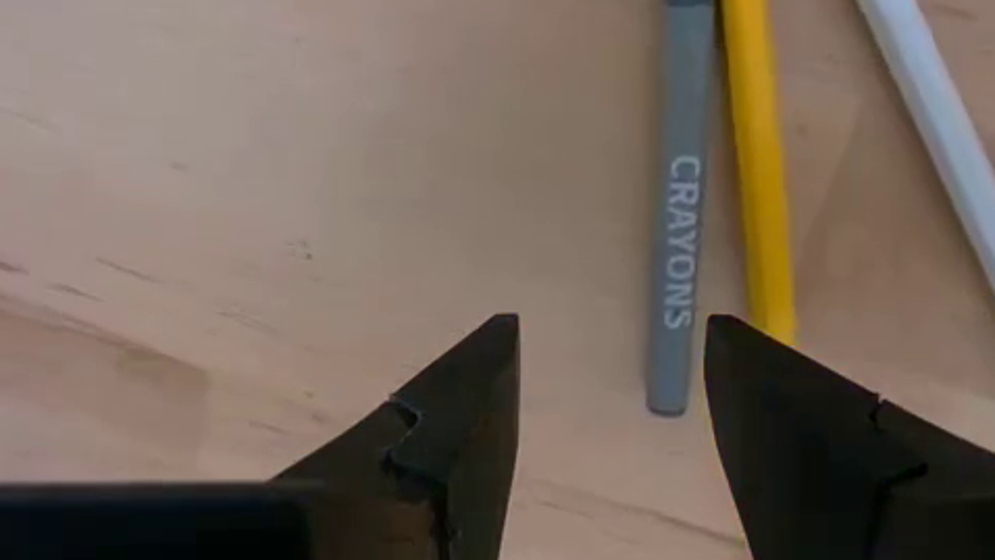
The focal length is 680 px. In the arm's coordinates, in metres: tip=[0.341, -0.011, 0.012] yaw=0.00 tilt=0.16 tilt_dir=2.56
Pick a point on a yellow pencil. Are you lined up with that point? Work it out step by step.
Yellow pencil: pixel (748, 94)
Spot straight below the gripper: (626, 294)
Offset right in the picture ≈ 0.019 m
Offset up in the picture ≈ 0.038 m
Picture right, in the arm's axes = (cos(yaw), sin(yaw)) = (cos(0.00), sin(0.00)) = (1.000, 0.000)
Picture up, in the arm's axes = (-sin(yaw), cos(yaw)) = (0.000, 1.000)
Move = offset right × picture right + offset up × picture up = 0.019 × (1.000, 0.000) + 0.038 × (0.000, 1.000) = (0.019, 0.038) m
Target = tip + move = (0.341, -0.011) + (0.019, 0.038) = (0.360, 0.027) m
Length of the move = √(0.019² + 0.038²) = 0.042 m
Lined up (within 0.02 m)? 0.042 ≥ 0.02, so no
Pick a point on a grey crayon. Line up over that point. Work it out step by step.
Grey crayon: pixel (677, 177)
Spot straight below the gripper: (626, 294)
Offset right in the picture ≈ 0.008 m
Offset up in the picture ≈ 0.023 m
Picture right, in the arm's axes = (cos(yaw), sin(yaw)) = (cos(0.00), sin(0.00)) = (1.000, 0.000)
Picture up, in the arm's axes = (-sin(yaw), cos(yaw)) = (0.000, 1.000)
Move = offset right × picture right + offset up × picture up = 0.008 × (1.000, 0.000) + 0.023 × (0.000, 1.000) = (0.008, 0.023) m
Target = tip + move = (0.341, -0.011) + (0.008, 0.023) = (0.349, 0.012) m
Length of the move = √(0.008² + 0.023²) = 0.024 m
Lined up before the move (within 0.02 m)? 0.024 ≥ 0.02, so no
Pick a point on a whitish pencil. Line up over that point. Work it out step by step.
Whitish pencil: pixel (960, 173)
Spot straight below the gripper: (626, 294)
Offset right in the picture ≈ 0.055 m
Offset up in the picture ≈ 0.025 m
Picture right, in the arm's axes = (cos(yaw), sin(yaw)) = (cos(0.00), sin(0.00)) = (1.000, 0.000)
Picture up, in the arm's axes = (-sin(yaw), cos(yaw)) = (0.000, 1.000)
Move = offset right × picture right + offset up × picture up = 0.055 × (1.000, 0.000) + 0.025 × (0.000, 1.000) = (0.055, 0.025) m
Target = tip + move = (0.341, -0.011) + (0.055, 0.025) = (0.396, 0.014) m
Length of the move = √(0.055² + 0.025²) = 0.060 m
Lined up before the move (within 0.02 m)? 0.060 ≥ 0.02, so no
